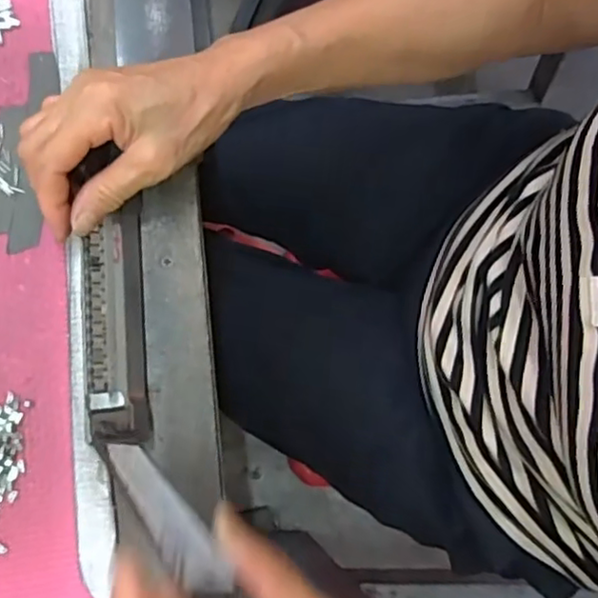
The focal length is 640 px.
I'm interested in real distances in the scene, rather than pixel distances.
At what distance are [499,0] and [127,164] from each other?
0.22 meters

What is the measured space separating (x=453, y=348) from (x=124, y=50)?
0.29 m

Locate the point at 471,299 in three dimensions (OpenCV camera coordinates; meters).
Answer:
(0.114, -0.004, 0.458)

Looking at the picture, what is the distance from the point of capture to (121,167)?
0.32 meters

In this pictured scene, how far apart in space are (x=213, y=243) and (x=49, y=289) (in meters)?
0.20

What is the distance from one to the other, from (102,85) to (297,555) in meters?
0.79

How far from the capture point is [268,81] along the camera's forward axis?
13.41 inches

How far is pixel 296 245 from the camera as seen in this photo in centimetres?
59.3

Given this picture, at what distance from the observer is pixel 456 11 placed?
351 mm

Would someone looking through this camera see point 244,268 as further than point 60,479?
Yes

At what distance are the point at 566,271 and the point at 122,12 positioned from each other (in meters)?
0.29

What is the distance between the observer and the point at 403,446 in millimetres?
493

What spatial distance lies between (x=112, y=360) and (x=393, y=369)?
0.785ft

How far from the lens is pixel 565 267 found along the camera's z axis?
334mm

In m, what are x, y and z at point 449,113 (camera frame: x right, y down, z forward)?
(0.125, -0.163, 0.555)

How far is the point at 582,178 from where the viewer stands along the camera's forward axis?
31.4 centimetres

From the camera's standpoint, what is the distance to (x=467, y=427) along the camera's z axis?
462 mm

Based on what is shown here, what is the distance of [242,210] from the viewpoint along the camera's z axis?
56.9cm

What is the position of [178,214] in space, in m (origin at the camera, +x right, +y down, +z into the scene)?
(-0.074, -0.052, 0.373)
